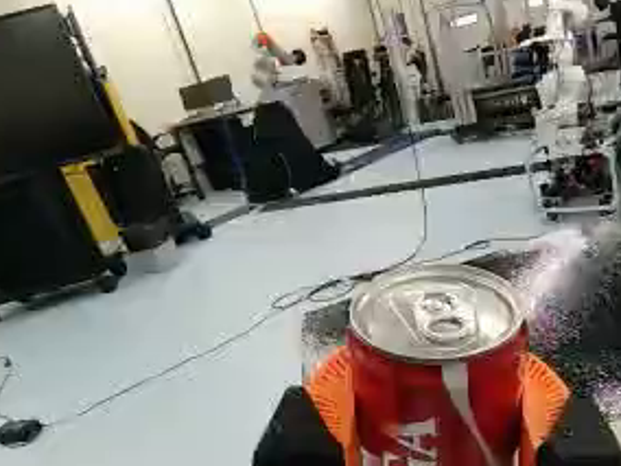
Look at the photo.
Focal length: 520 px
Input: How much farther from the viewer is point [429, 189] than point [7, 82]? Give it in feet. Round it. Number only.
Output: 3
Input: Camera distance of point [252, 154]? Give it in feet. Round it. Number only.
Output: 19
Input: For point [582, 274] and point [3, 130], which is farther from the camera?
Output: point [3, 130]
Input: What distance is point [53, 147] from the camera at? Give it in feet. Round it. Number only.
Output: 12
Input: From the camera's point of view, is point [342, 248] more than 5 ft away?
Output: yes
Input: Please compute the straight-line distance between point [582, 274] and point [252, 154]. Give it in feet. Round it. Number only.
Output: 18
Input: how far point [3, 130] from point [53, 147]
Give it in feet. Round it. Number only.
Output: 1
